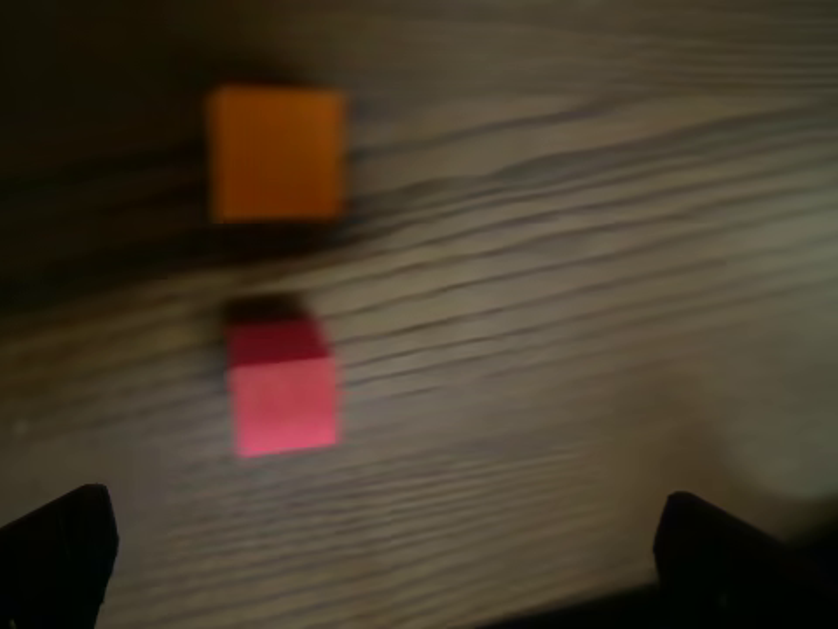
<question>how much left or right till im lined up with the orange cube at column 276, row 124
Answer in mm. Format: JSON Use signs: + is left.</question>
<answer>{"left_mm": 24}</answer>
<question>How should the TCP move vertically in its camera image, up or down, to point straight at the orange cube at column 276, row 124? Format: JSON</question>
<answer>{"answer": "up"}</answer>
